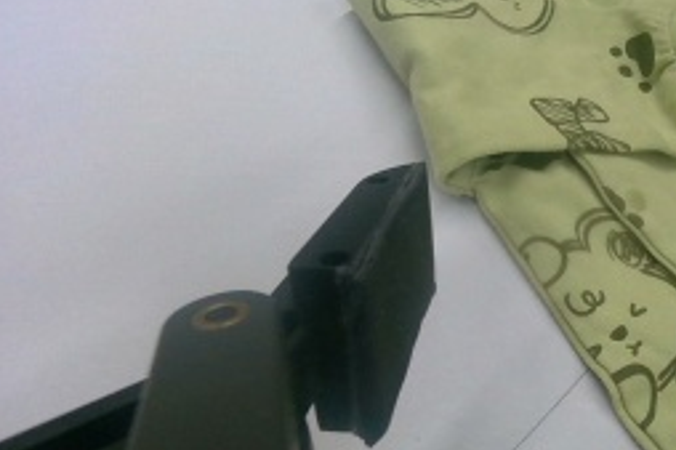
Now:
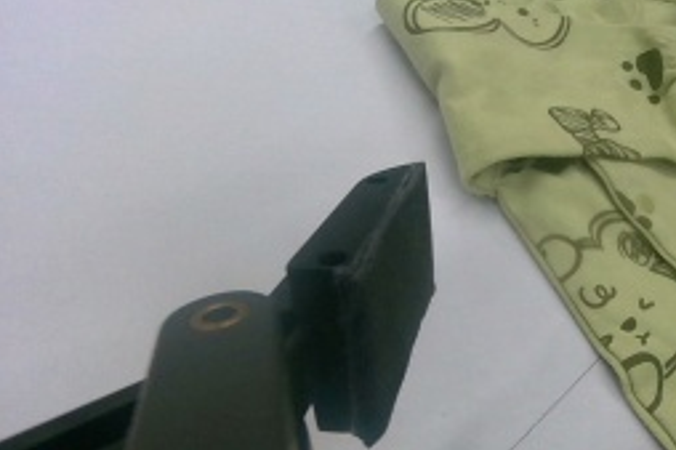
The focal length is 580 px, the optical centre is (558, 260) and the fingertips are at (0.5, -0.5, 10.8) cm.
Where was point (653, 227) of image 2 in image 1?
[644, 226]
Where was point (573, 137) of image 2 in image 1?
[557, 129]
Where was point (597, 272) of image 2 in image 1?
[584, 277]
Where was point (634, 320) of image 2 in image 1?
[625, 328]
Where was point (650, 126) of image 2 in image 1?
[641, 116]
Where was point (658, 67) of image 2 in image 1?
[649, 53]
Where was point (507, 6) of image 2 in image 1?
out of view
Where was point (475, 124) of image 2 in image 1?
[451, 117]
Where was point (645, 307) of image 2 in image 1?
[636, 313]
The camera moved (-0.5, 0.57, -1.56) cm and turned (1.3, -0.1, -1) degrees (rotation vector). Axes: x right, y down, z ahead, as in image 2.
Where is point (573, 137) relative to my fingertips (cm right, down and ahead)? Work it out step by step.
Same point in image 1: (557, 129)
Lens distortion: small
Without the rotation = (557, 129) rotated by (-1.3, 0.1, 1) degrees = (560, 143)
Disparity in x = 560 - 573 = -13 px
Pixels from centre = 560 - 558 = 2 px
Depth = (focal length * move right - pixels from centre * move ahead) / disparity = (580 * (-0.5) - 2 * (-1.56)) / (-13) = (-290 - (-3.12)) / (-13) = -286.88 / (-13) = 22.1 cm
Right of the camera = (x - centre x) * depth / focal length = (573 - 558) * 22.1 / 580 = 0.6 cm
Down from the camera = (y - centre y) * depth / focal length = (137 - 260) * 22.1 / 580 = -4.7 cm
Offset = (right, down, depth) - fingertips = (0.6, -4.7, 22.1) - (0.5, -0.5, 10.8) = (0.1, -4.2, 11.3) cm
Would closing now pinch that exact spot? no
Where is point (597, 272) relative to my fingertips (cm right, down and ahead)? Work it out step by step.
Same point in image 1: (584, 277)
Lens distortion: small
Without the rotation = (584, 277) rotated by (-1.3, 0.1, 1) degrees = (585, 291)
Disparity in y = 291 - 272 = 19 px
Pixels from centre = 291 - 260 = 31 px
Depth = (focal length * move down - pixels from centre * move ahead) / disparity = (580 * 0.57 - 31 * (-1.56)) / 19 = (330.6 - (-48.36)) / 19 = 378.96 / 19 = 19.9 cm
Right of the camera = (x - centre x) * depth / focal length = (597 - 558) * 19.9 / 580 = 1.3 cm
Down from the camera = (y - centre y) * depth / focal length = (272 - 260) * 19.9 / 580 = 0.4 cm
Offset = (right, down, depth) - fingertips = (1.3, 0.4, 19.9) - (0.5, -0.5, 10.8) = (0.8, 0.9, 9.1) cm
Would closing now pinch that exact spot? no
